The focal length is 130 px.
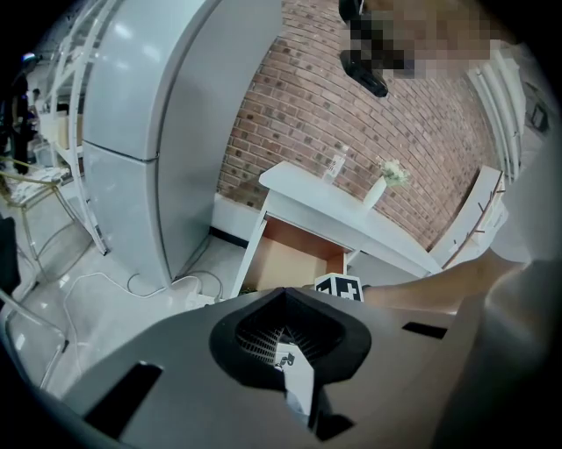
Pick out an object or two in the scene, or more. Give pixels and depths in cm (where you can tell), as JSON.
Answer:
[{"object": "tall white cabinet", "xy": [150, 106]}, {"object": "small vase", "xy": [382, 180], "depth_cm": 62.0}]

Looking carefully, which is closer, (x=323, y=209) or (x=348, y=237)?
(x=323, y=209)

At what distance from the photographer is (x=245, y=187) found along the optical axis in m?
0.848

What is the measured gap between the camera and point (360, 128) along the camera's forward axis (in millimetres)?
614

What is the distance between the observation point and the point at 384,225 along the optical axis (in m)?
0.512

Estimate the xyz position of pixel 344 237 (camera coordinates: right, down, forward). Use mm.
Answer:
(171, 39, 340)

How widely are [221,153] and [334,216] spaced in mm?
693

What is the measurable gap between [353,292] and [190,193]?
0.670m

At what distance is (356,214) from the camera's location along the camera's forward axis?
39.0cm

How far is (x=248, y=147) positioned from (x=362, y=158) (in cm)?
70.1

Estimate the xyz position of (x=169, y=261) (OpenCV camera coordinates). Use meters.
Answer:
(-0.527, 0.184, 0.503)

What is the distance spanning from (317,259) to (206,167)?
646 mm

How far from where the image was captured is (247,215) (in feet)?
2.994

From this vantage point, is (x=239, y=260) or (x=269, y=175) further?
(x=239, y=260)

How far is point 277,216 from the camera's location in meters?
0.345

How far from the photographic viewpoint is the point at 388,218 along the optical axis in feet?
2.914

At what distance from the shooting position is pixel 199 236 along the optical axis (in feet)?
2.666

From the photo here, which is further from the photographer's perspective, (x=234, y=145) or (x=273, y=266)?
(x=234, y=145)
